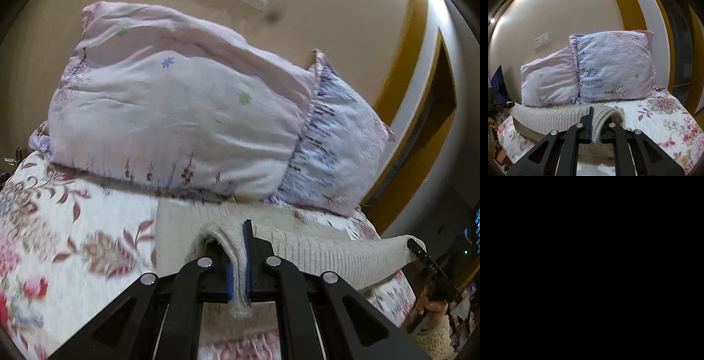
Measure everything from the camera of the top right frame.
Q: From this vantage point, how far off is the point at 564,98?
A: ~0.417 meters
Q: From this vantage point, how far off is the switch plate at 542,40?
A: ~0.445 meters
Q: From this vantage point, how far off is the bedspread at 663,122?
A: ~0.220 meters
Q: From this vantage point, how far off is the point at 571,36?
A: ~0.420 meters
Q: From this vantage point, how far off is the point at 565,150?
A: ~0.045 meters
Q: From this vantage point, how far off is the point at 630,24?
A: ~0.354 meters
